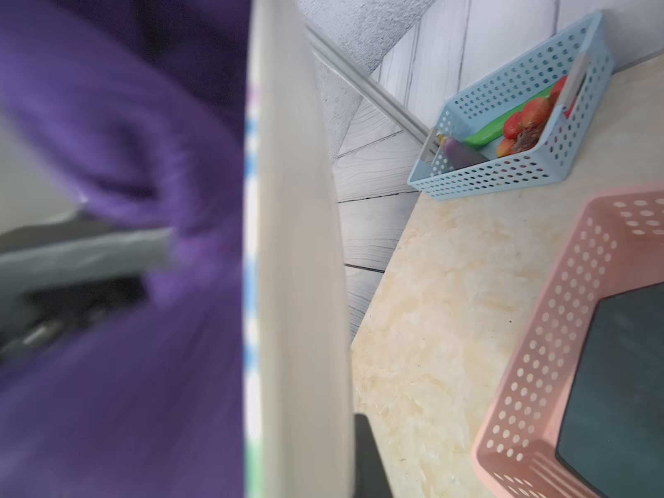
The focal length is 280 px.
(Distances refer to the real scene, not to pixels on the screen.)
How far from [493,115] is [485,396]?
0.505 metres

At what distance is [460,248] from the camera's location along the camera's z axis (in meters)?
0.515

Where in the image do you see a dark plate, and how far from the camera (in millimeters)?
(640,389), 239 millimeters

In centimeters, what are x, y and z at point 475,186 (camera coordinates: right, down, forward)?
(26.1, -10.4, 52.0)

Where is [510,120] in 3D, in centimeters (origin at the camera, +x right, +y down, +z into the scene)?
(29.5, -19.8, 48.0)

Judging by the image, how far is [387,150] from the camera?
735 millimetres

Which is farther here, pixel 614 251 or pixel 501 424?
pixel 614 251

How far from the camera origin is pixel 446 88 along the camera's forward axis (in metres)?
0.615

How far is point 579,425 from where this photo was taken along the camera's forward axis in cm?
26.6

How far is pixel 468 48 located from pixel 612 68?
209 millimetres

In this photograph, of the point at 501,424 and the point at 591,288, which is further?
the point at 591,288

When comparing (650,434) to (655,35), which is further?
(655,35)

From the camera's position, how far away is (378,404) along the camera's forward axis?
20.14 inches

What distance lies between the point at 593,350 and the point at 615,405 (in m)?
0.054

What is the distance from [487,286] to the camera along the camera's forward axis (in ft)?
1.421

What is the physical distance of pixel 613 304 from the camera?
0.291 meters

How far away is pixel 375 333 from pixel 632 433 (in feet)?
1.364

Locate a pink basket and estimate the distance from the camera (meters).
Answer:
(534,345), 0.289 meters

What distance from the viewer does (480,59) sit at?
529 millimetres
